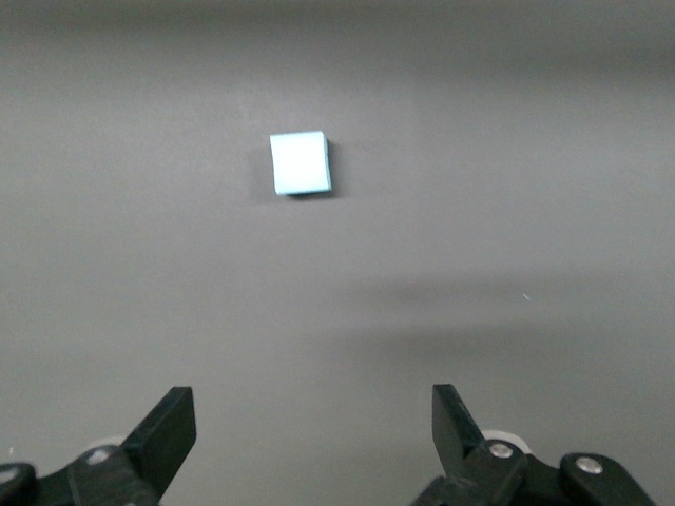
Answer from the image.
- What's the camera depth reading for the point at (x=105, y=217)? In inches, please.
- 20.0 in
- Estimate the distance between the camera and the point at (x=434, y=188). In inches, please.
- 19.7 in
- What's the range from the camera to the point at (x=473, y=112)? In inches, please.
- 19.1 in
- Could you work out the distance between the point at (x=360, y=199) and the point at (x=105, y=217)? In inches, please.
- 12.6 in
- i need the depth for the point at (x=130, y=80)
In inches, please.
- 19.1 in
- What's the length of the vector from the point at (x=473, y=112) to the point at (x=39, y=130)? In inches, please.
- 20.7 in
